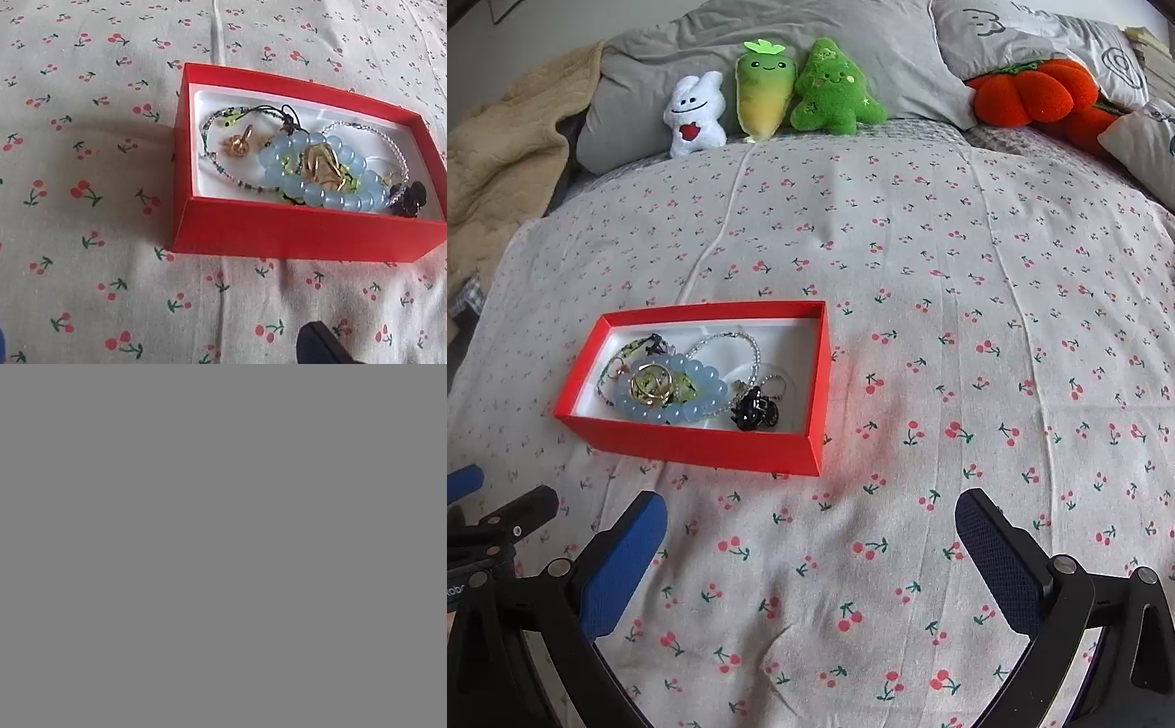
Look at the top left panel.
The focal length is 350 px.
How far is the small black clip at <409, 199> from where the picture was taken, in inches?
7.6
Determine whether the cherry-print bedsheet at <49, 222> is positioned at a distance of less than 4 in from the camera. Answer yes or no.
No
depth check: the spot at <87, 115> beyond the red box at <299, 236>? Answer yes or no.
Yes
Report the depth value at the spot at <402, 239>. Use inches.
7.4
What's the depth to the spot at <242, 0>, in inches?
13.4
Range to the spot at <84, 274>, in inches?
6.4
